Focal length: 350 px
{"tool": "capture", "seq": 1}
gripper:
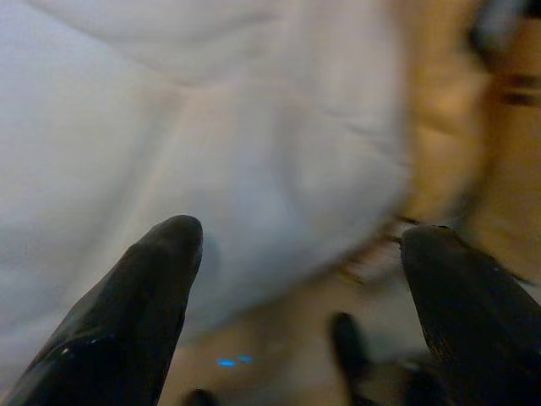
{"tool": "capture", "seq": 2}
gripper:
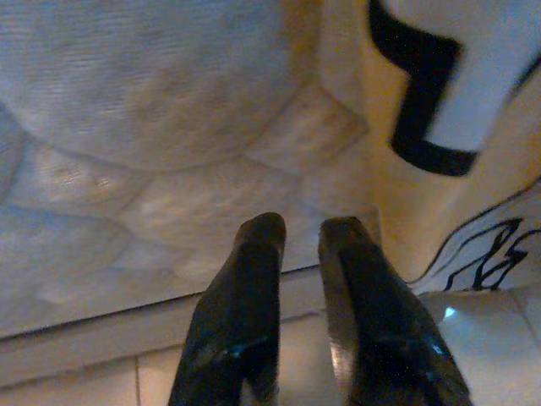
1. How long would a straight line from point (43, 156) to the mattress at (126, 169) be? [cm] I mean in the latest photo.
2.5
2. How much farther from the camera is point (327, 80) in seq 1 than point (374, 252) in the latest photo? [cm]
6.5
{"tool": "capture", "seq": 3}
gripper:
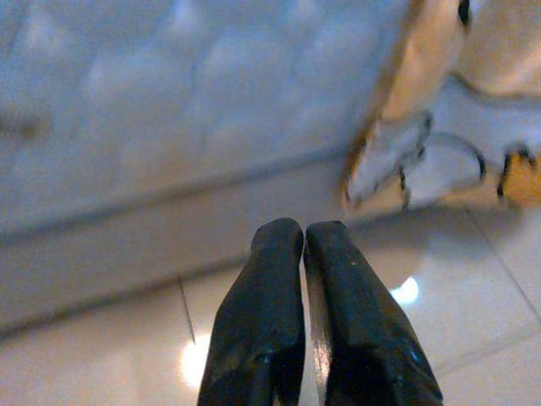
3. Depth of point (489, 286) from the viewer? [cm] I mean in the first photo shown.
6.5
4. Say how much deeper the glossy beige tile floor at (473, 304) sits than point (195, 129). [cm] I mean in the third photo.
37.2
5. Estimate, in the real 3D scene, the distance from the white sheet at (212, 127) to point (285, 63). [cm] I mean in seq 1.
3.9
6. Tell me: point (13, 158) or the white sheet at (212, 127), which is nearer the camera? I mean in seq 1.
point (13, 158)
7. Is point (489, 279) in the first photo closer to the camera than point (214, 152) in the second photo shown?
Yes.
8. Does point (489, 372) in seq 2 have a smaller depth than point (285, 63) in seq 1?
No.
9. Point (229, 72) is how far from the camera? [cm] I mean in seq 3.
21.0
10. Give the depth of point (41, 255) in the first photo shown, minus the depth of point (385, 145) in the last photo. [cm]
-19.3
